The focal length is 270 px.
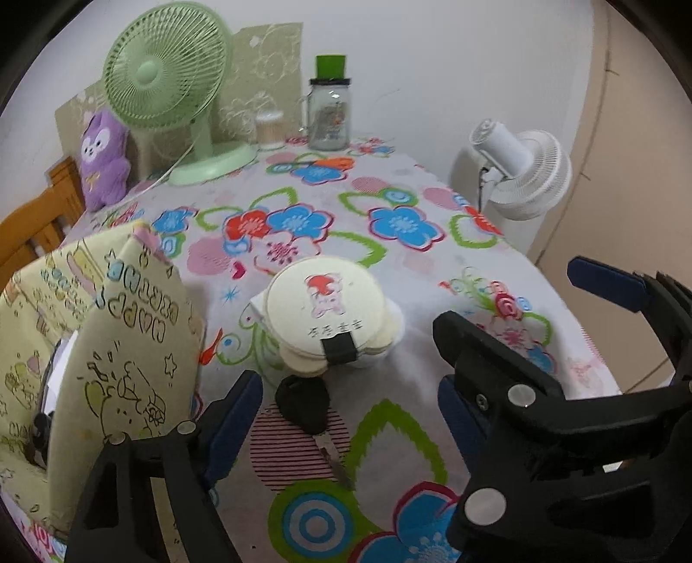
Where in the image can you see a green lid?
[331, 67]

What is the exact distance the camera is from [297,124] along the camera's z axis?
1.572 ft

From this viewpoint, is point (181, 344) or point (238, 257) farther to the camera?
point (238, 257)

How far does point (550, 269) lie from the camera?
38.29 inches

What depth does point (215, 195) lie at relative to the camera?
0.315m

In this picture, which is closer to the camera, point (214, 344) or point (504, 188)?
point (214, 344)

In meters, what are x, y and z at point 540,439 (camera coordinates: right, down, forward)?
(0.040, 0.029, 0.039)

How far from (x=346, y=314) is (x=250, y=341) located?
0.238ft

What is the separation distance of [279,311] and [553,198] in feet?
2.132

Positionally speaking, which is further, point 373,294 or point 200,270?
point 200,270

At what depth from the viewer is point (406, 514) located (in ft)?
0.347

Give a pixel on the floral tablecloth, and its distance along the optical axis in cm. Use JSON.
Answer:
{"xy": [389, 269], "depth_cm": 22.2}

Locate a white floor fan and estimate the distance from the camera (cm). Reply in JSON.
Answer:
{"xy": [528, 173], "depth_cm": 48.7}

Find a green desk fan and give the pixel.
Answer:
[173,95]

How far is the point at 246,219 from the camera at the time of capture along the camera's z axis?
0.270 metres

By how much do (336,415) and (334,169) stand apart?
345 millimetres

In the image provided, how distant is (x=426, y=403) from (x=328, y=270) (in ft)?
0.337

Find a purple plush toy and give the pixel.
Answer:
(104, 160)

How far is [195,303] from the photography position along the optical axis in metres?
0.192

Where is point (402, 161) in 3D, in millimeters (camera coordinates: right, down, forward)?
(91, -241, 402)

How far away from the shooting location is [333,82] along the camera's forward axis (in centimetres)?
32.4

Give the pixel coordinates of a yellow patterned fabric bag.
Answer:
(100, 347)

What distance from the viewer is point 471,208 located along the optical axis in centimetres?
30.7
